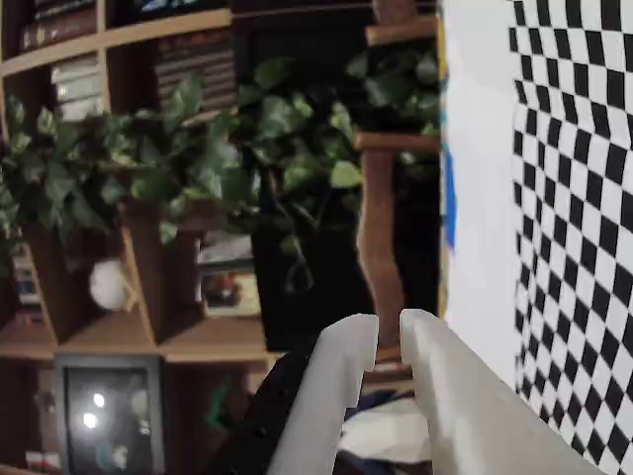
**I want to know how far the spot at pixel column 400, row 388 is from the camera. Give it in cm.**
155.9 centimeters

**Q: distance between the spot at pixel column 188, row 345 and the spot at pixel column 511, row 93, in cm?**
133.8 centimeters

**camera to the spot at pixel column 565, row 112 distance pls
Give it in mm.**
312 millimeters

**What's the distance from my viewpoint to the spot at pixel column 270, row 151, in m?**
1.049 meters

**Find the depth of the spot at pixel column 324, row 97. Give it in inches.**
42.1 inches

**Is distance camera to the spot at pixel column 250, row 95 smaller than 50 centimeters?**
No

